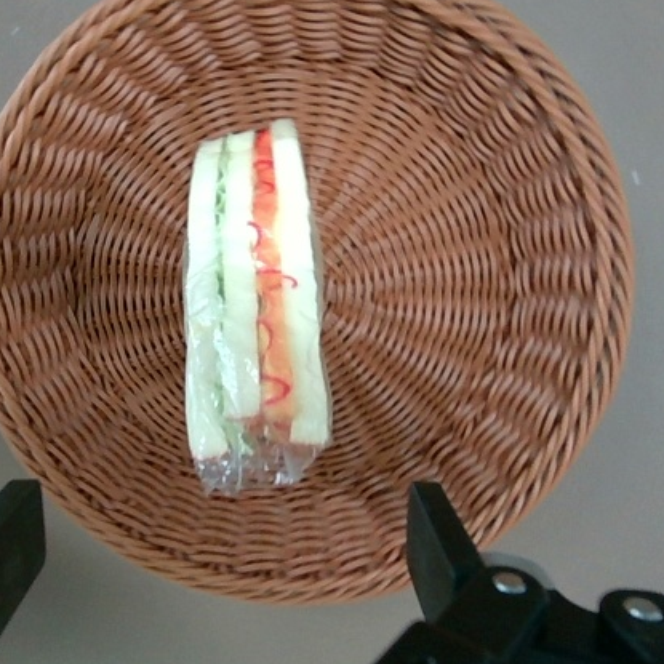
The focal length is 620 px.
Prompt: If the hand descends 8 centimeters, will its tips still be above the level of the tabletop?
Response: Yes.

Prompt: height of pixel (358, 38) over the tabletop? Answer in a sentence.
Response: Pixel (358, 38) is 2.7 centimeters above the tabletop.

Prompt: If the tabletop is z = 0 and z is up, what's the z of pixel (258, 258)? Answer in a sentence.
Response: Pixel (258, 258) is 8.1 centimeters above the tabletop.

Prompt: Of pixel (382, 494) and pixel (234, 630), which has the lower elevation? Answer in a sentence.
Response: Of pixel (382, 494) and pixel (234, 630), pixel (234, 630) is lower.

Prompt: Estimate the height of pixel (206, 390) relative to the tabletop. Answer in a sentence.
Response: Measured up from the tabletop, pixel (206, 390) is at 11.6 centimeters.

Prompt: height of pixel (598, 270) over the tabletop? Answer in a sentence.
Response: Pixel (598, 270) is 5.6 centimeters above the tabletop.

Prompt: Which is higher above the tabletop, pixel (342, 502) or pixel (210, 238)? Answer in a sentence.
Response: The one that's higher is pixel (210, 238).

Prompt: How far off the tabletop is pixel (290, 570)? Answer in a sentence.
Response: Pixel (290, 570) is 4.7 centimeters above the tabletop.

